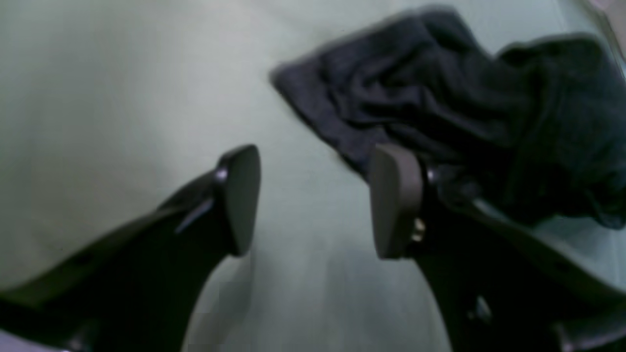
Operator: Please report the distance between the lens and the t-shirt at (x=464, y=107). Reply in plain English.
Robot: Somewhere near 0.198 m.
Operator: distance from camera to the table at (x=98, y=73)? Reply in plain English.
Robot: About 0.164 m from the camera.
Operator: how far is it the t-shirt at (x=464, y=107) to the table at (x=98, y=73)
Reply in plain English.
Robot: Looks like 0.249 m.
